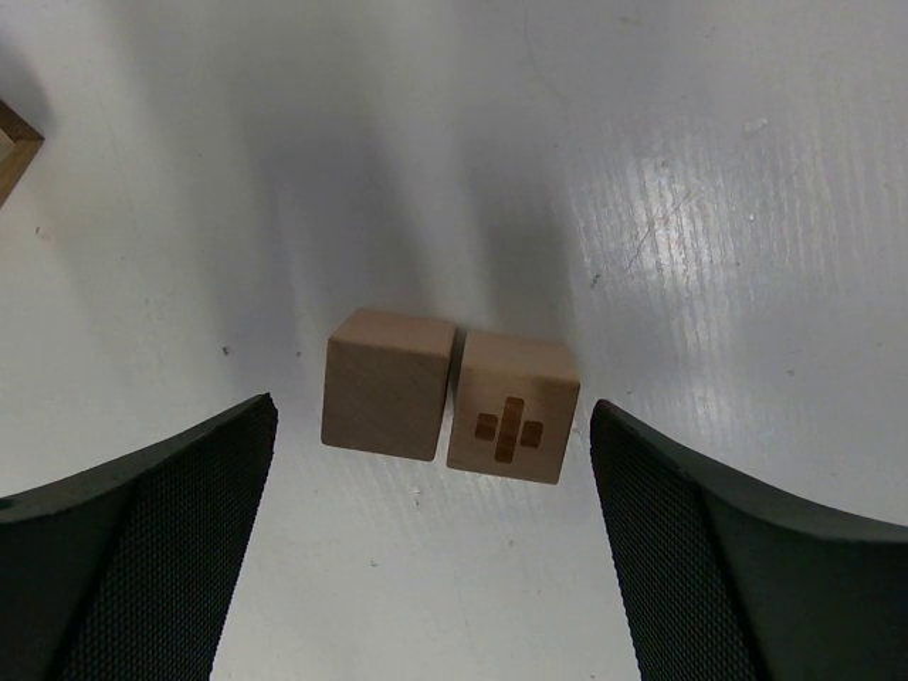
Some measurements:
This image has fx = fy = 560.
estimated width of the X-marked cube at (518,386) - 2.9cm.
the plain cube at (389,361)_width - 3.0cm.
